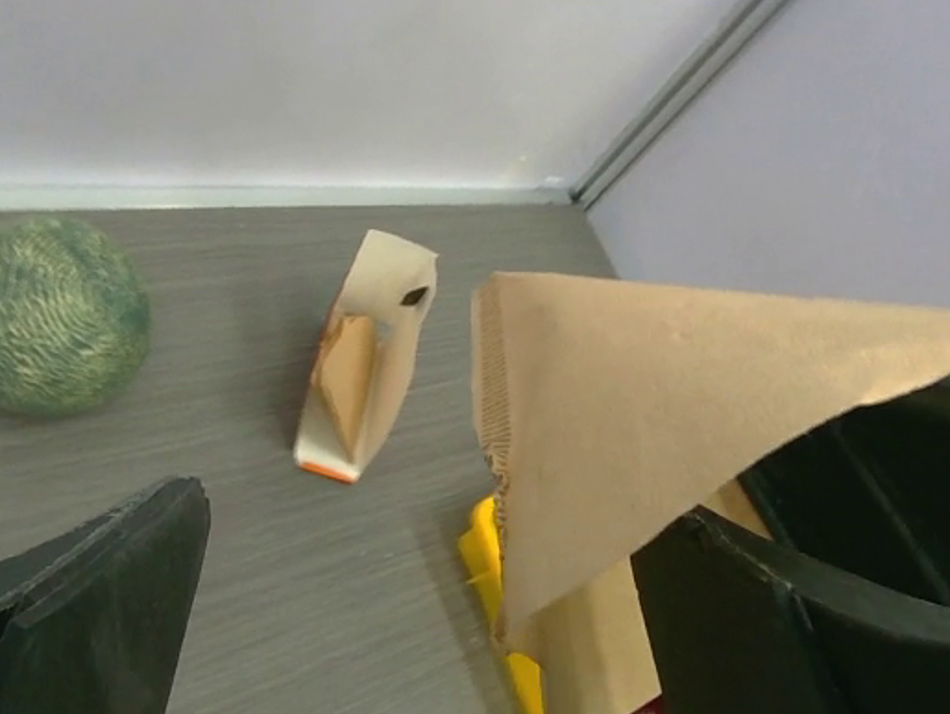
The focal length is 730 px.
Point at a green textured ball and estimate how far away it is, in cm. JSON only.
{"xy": [43, 302], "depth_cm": 39.6}
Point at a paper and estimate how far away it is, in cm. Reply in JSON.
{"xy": [363, 372], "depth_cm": 56.4}
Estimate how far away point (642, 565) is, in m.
0.141
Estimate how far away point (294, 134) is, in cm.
63.2
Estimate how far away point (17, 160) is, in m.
0.539
